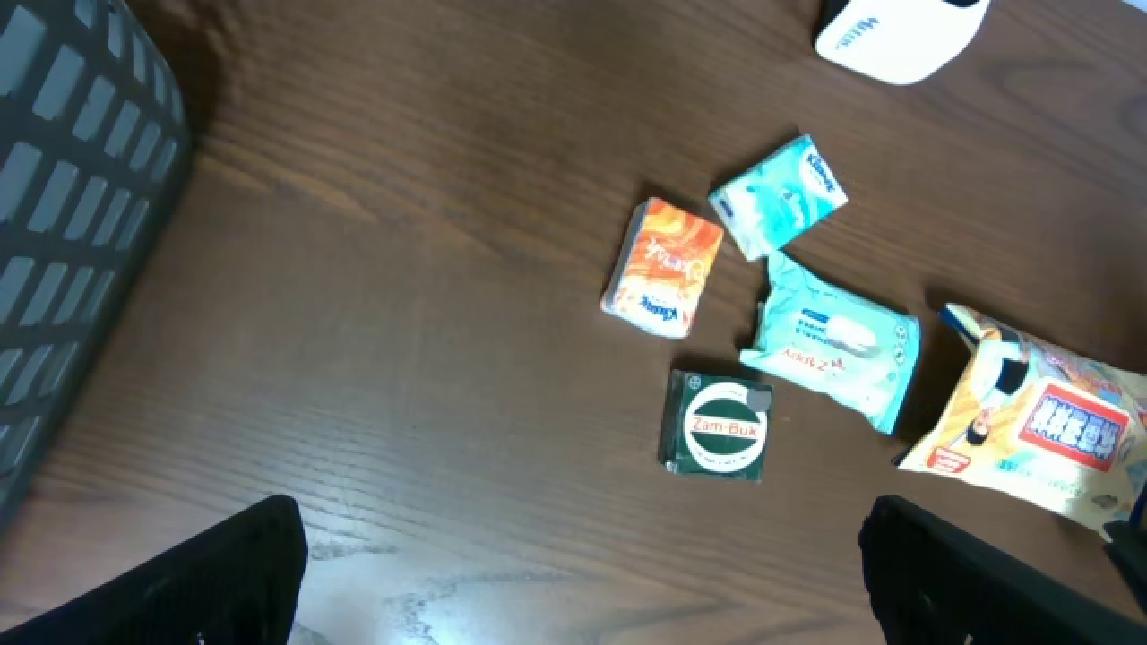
The direction from the teal wipes pouch near (837, 343) to the small teal pack near (775, 203) in the image: down or up?
[A] down [B] up
[B]
The orange packet near (671, 244) narrower than 2 cm?
[A] No [B] Yes
[A]
To get to the orange packet near (671, 244), does the teal wipes pouch near (837, 343) need to travel up or down in the frame?
[A] up [B] down
[A]
